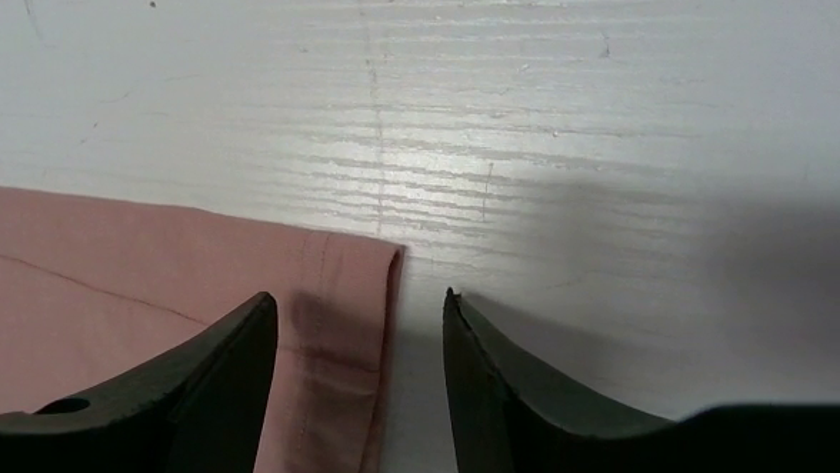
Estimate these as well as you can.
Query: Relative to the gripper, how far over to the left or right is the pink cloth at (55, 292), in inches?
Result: 4.2 to the left
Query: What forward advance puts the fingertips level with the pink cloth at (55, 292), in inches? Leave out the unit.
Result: 1.0
